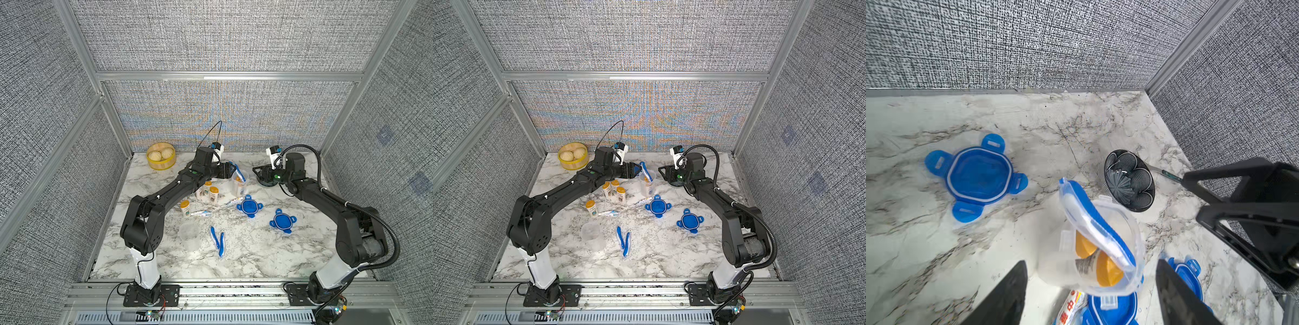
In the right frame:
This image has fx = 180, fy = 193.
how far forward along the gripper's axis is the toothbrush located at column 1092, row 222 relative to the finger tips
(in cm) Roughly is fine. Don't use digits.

five centimetres

